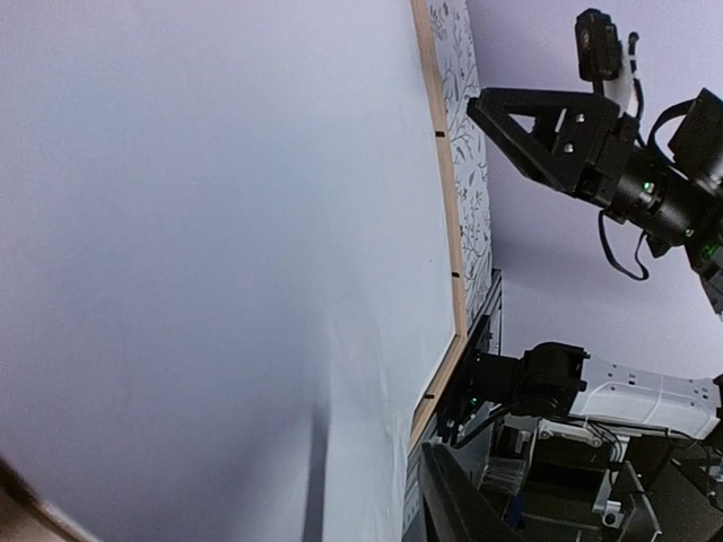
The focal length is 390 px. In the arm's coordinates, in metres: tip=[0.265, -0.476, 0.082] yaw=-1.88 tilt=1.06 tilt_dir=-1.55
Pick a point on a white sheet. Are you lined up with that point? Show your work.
White sheet: at (224, 260)
Going straight down, the gripper lands at: (211, 398)
Offset right in the image ≈ 0.012 m
Offset up in the image ≈ 0.048 m
Image right, in the arm's axes = (cos(yaw), sin(yaw)) = (cos(-1.88), sin(-1.88)) = (-0.304, -0.953)
Image up, in the arm's axes = (-sin(yaw), cos(yaw)) = (0.953, -0.304)
Move = offset right × image right + offset up × image up = 0.012 × (-0.304, -0.953) + 0.048 × (0.953, -0.304) = (0.042, -0.026) m
New position = tip + move = (0.265, -0.476) + (0.042, -0.026) = (0.307, -0.502) m
Distance to move = √(0.042² + (-0.026)²) = 0.049 m
Lined up (within 0.02 m)? 0.049 ≥ 0.02, so no
